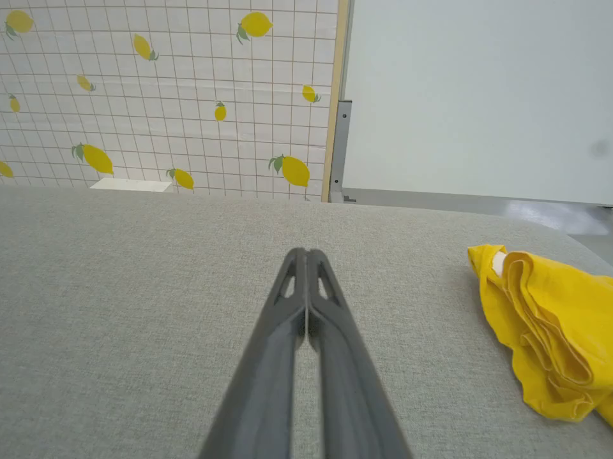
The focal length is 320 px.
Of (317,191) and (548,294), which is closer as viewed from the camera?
(548,294)

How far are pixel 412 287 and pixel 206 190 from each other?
774 millimetres

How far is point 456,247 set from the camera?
0.34m

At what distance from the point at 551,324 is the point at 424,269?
0.374 feet

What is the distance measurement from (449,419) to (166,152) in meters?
0.91

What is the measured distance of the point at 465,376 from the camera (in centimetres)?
21.0

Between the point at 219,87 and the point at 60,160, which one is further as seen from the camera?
the point at 60,160

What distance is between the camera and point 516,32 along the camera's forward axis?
0.85 m

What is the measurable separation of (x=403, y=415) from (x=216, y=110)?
813mm

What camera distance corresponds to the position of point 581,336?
0.20 meters

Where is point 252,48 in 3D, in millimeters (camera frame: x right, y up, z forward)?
(-127, 430, 736)

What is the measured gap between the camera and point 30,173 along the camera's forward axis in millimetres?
931

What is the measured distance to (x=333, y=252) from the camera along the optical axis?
0.31 metres

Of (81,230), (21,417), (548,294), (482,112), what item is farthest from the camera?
(482,112)

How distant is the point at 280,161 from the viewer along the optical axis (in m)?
0.89

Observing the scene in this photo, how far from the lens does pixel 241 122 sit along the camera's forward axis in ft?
2.73

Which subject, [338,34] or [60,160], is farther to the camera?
[60,160]

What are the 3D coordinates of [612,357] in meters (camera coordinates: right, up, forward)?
(0.179, -0.075, 0.183)

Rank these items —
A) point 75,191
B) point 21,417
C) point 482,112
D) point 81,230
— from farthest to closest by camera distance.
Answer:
1. point 482,112
2. point 75,191
3. point 81,230
4. point 21,417

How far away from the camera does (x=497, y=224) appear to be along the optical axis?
412 millimetres

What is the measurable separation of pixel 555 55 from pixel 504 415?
42.60 inches

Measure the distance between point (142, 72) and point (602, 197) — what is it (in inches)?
59.55

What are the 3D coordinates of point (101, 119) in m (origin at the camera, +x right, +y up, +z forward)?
(-0.561, 0.303, 0.834)
